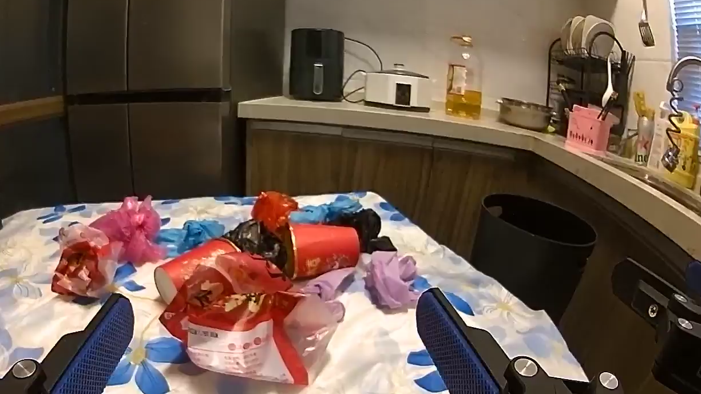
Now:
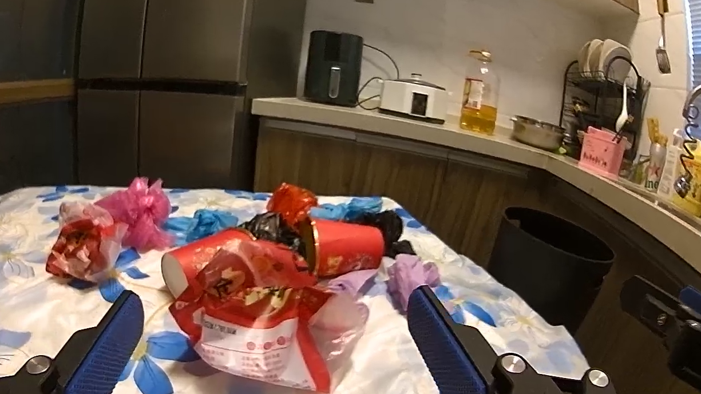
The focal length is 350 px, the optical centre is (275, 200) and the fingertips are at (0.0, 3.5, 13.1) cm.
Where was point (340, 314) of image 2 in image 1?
[313, 314]
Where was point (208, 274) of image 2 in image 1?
[190, 287]
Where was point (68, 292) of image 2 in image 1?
[73, 308]
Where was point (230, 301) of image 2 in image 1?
[211, 309]
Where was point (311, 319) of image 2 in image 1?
[285, 320]
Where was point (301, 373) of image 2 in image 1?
[279, 368]
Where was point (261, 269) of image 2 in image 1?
[238, 278]
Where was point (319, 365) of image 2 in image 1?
[295, 361]
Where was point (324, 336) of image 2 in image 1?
[299, 334]
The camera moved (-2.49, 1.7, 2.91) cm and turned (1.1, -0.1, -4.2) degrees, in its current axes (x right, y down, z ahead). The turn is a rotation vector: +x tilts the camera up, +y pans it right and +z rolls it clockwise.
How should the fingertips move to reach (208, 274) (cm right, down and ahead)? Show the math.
Match in image 1: (190, 287)
Lens distortion: too large to triangulate
Estimated depth ~ 21.6 cm
Right of the camera = (x - centre x) * depth / focal length = (208 - 275) * 21.6 / 350 = -4.1 cm
Down from the camera = (y - centre y) * depth / focal length = (274 - 200) * 21.6 / 350 = 4.6 cm
From the fingertips = (right, down, depth) - fingertips = (-4.1, 4.6, 21.6) - (0.0, 3.5, 13.1) = (-4.1, 1.1, 8.5) cm
Between the fingers? no
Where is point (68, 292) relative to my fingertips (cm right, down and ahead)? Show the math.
Match in image 1: (73, 308)
Lens distortion: too large to triangulate
Estimated depth ~ 28.6 cm
Right of the camera ~ -20.0 cm
Down from the camera ~ 8.9 cm
From the fingertips = (right, down, depth) - fingertips = (-20.0, 8.9, 28.6) - (0.0, 3.5, 13.1) = (-20.0, 5.4, 15.5) cm
Between the fingers? no
